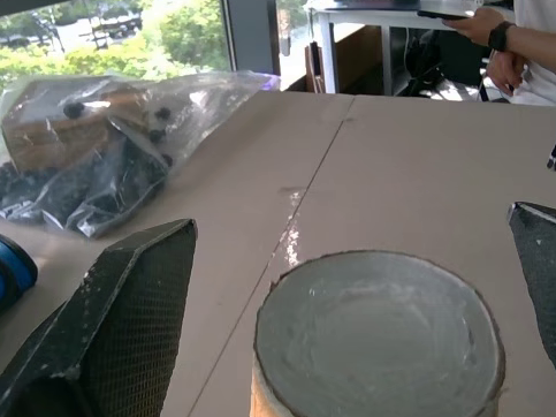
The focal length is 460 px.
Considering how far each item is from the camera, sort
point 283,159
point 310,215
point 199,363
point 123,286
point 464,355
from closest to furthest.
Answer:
point 123,286 → point 464,355 → point 199,363 → point 310,215 → point 283,159

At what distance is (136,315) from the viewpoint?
71mm

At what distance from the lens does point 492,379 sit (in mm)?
84

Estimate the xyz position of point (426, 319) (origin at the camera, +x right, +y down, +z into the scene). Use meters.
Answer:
(0.032, 0.024, 0.096)

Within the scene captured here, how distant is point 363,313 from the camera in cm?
9.9

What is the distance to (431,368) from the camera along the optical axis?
0.284 ft

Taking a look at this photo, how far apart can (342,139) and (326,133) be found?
28mm

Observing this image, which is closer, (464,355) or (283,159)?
(464,355)

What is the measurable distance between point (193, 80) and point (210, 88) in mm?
23

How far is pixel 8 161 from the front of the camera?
442 millimetres

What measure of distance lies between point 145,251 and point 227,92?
564mm

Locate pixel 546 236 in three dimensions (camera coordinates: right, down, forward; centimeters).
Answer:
(5.2, 0.5, 8.4)

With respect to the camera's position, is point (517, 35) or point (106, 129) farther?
point (517, 35)

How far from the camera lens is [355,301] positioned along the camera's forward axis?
0.102 metres

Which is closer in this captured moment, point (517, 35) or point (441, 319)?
point (441, 319)

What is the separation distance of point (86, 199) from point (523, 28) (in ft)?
2.790

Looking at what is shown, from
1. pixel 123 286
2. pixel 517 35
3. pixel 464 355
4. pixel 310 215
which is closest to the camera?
pixel 123 286

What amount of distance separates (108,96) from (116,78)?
0.067m

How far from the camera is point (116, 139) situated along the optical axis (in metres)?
0.442

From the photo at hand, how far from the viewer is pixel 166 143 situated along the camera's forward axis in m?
0.492

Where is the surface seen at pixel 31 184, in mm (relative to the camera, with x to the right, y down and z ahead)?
(-226, -22, 432)

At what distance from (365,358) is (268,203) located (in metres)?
0.348

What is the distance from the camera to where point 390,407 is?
0.261ft
